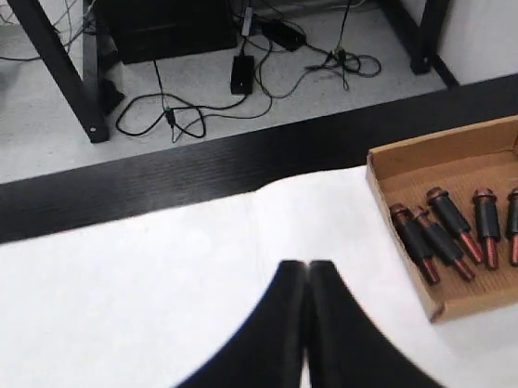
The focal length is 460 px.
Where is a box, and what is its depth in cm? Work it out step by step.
Position in the image: (446, 160)
Endpoints: (464, 127), (511, 302)
Size in pixels = sqrt((511 - 464)^2 + (302 - 127)^2) = 181 px
Actual size ≈ 16.2 cm
Distance from the camera = focal length * actual size / size in pixels = 460 * 16.2 / 181 = 41.2 cm
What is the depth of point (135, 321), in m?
0.355
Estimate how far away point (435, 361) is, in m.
0.331
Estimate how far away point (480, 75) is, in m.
1.317
